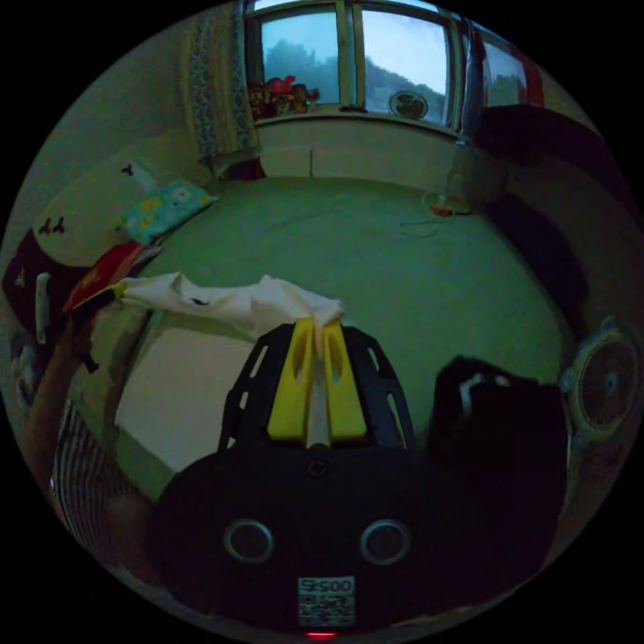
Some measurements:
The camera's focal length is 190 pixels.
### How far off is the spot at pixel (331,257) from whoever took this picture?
~64.7cm

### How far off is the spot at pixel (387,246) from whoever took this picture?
~68.5cm

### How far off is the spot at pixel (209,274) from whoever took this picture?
~64.8cm

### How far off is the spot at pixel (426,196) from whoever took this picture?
~112.9cm

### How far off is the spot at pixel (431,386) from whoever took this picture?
~37.6cm

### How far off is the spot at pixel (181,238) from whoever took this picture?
~90.4cm

